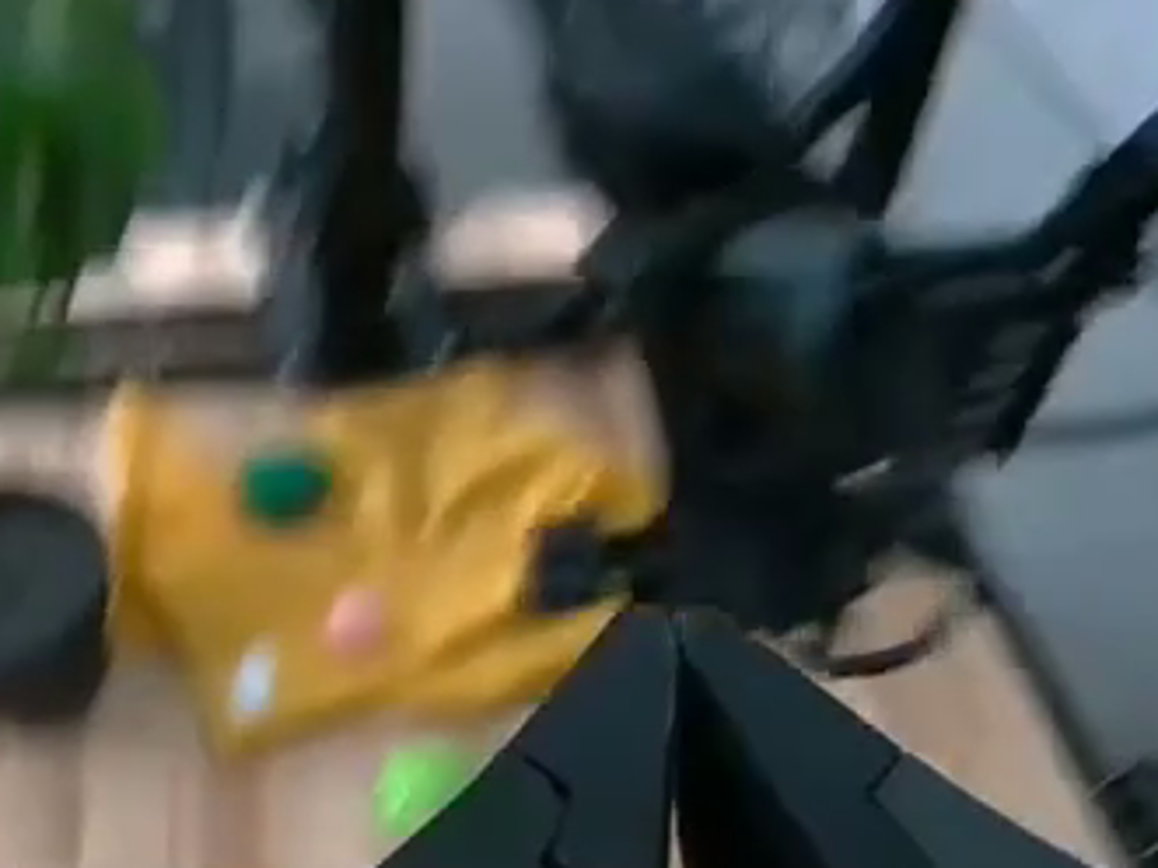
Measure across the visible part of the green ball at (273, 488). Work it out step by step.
Actual span ≈ 5.3 cm
Edge pixels: (243, 488), (330, 488)
Apparent span = 330 - 243 = 87 px
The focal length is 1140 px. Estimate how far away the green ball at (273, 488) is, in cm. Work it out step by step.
Depth = focal length · actual span / apparent span = 1140 · 5.3 / 87 = 69.4 cm
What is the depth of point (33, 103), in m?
0.356
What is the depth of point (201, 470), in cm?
69.3
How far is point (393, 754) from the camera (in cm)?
62.2
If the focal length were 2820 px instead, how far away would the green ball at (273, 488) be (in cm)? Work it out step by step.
Depth = focal length · actual span / apparent span = 2820 · 5.3 / 87 = 171.8 cm
